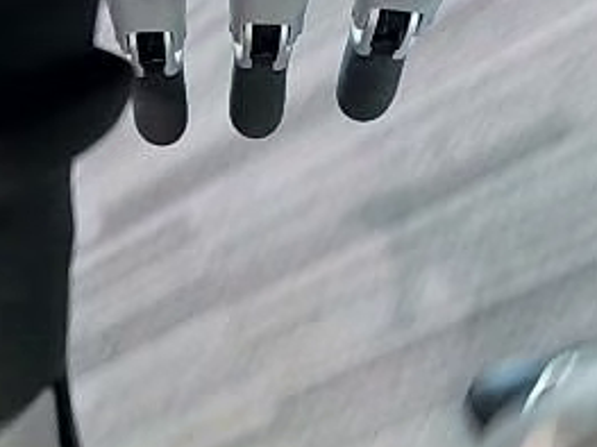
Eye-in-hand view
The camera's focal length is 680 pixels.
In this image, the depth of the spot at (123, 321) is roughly 67.2 centimeters.
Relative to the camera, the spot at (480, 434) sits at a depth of 56.9 centimeters.
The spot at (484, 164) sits 58.5 centimeters from the camera.
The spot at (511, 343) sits 56.8 centimeters from the camera.
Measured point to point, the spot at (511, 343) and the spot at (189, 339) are 27.9 centimeters apart.
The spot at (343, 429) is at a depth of 60.0 centimeters.
